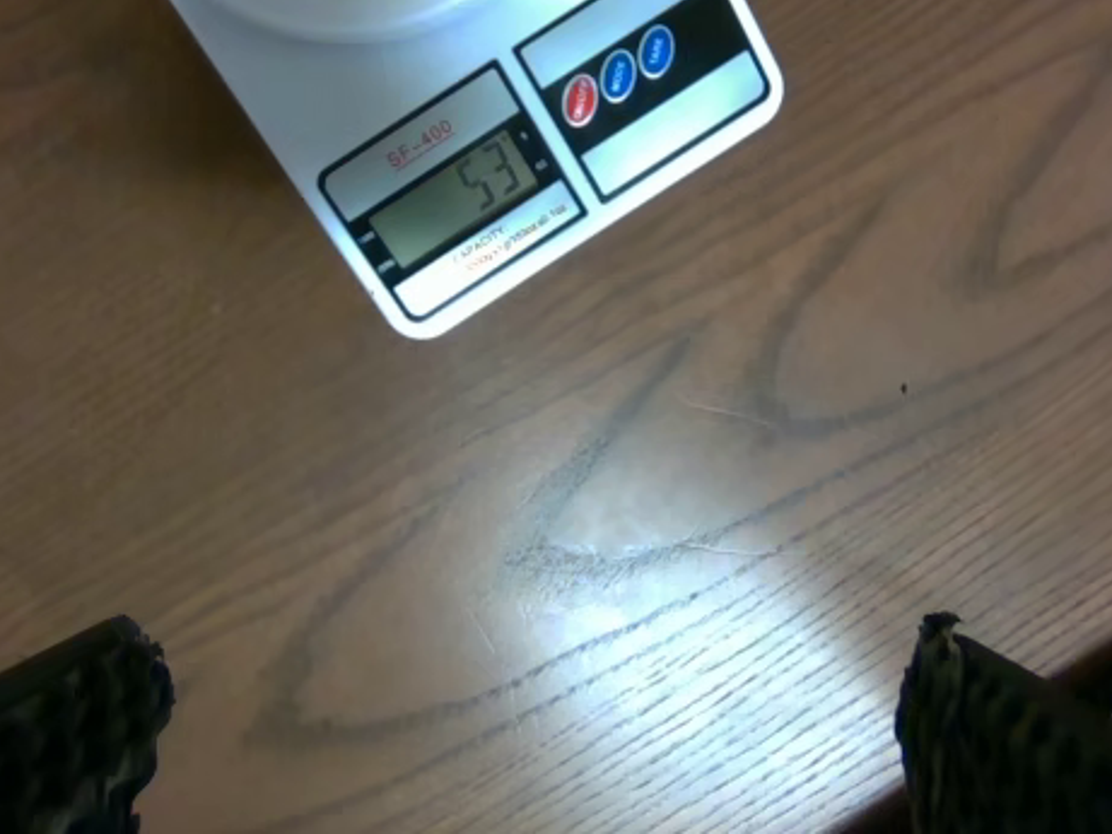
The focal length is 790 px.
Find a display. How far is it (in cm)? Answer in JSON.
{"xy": [483, 181], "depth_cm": 24.8}
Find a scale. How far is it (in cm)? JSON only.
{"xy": [483, 102], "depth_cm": 24.2}
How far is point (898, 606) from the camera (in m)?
0.294
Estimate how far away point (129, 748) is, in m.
0.088
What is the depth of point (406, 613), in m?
0.280
